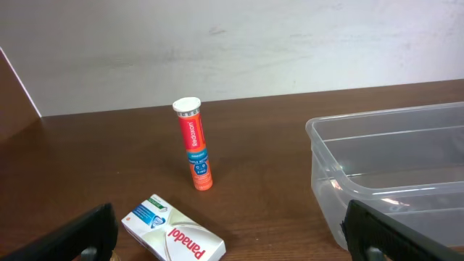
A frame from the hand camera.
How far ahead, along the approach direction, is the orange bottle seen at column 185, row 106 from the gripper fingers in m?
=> 0.191 m
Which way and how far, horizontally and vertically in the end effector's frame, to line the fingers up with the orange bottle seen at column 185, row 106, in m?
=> left by 0.054 m; down by 0.024 m
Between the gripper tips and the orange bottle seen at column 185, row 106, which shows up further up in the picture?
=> the orange bottle seen at column 185, row 106
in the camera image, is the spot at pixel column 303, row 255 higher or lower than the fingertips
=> lower
